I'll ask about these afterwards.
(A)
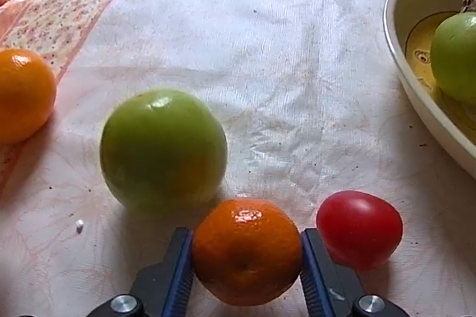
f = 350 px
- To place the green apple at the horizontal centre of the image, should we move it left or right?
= right
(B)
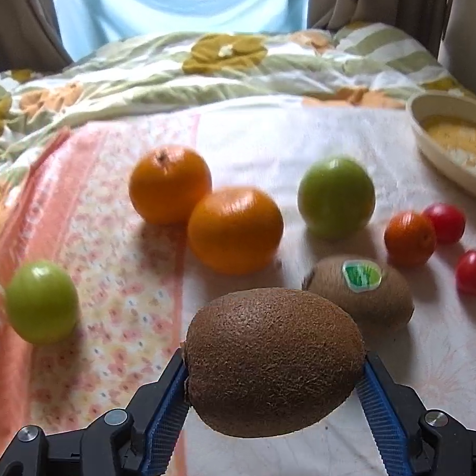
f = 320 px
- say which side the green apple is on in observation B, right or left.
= right
